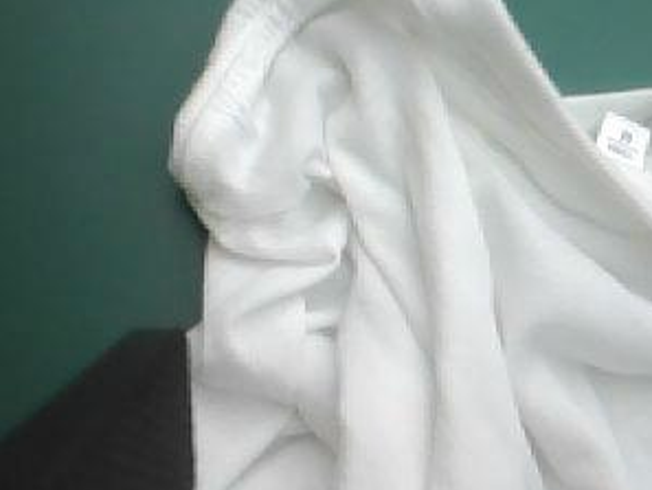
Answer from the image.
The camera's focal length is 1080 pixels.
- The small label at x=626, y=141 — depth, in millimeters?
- The small label at x=626, y=141 sits about 316 mm away.
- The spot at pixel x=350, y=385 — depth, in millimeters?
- The spot at pixel x=350, y=385 sits about 283 mm away.
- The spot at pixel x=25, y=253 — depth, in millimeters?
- The spot at pixel x=25, y=253 sits about 316 mm away.
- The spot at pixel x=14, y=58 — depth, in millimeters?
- The spot at pixel x=14, y=58 sits about 325 mm away.
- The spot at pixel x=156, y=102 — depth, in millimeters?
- The spot at pixel x=156, y=102 sits about 325 mm away.
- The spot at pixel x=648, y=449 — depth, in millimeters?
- The spot at pixel x=648, y=449 sits about 312 mm away.
